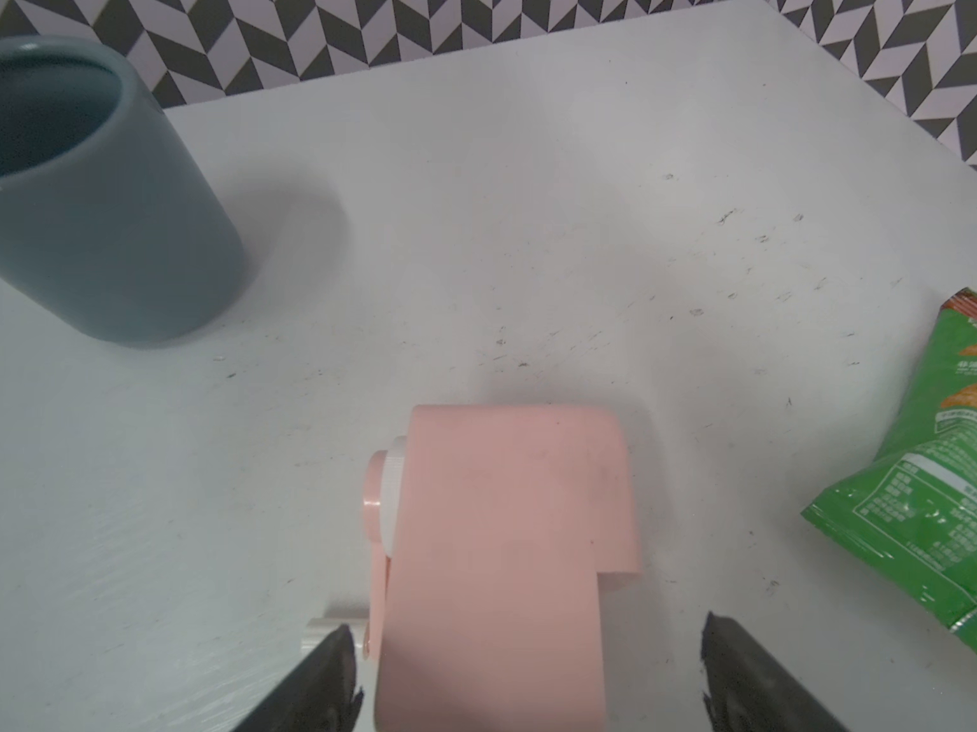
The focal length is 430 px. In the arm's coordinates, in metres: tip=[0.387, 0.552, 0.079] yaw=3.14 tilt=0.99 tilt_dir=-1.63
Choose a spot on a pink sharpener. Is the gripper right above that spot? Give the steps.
Pink sharpener: pixel (503, 528)
Where the gripper would land: (517, 642)
Offset right in the picture ≈ -0.003 m
Offset up in the picture ≈ 0.023 m
Picture right, in the arm's axes = (cos(yaw), sin(yaw)) = (cos(3.14), sin(3.14)) = (-1.000, 0.002)
Picture up, in the arm's axes = (-sin(yaw), cos(yaw)) = (-0.002, -1.000)
Move = offset right * picture right + offset up * picture up = -0.003 * (-1.000, 0.002) + 0.023 * (-0.002, -1.000) = (0.003, -0.023) m
Target = tip + move = (0.387, 0.552) + (0.003, -0.023) = (0.390, 0.529) m
Length of the move = sqrt(0.003^2 + (-0.023)^2) = 0.023 m
Lined up (within 0.02 m)? 0.023 >= 0.02, so no
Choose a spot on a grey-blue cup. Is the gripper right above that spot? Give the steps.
Grey-blue cup: pixel (79, 231)
Where the gripper would land: (517, 642)
Offset right in the picture ≈ -0.145 m
Offset up in the picture ≈ 0.111 m
Picture right, in the arm's axes = (cos(yaw), sin(yaw)) = (cos(3.14), sin(3.14)) = (-1.000, 0.002)
Picture up, in the arm's axes = (-sin(yaw), cos(yaw)) = (-0.002, -1.000)
Move = offset right * picture right + offset up * picture up = -0.145 * (-1.000, 0.002) + 0.111 * (-0.002, -1.000) = (0.145, -0.111) m
Target = tip + move = (0.387, 0.552) + (0.145, -0.111) = (0.532, 0.441) m
Length of the move = sqrt(0.145^2 + (-0.111)^2) = 0.183 m
Lined up (within 0.02 m)? 0.183 >= 0.02, so no
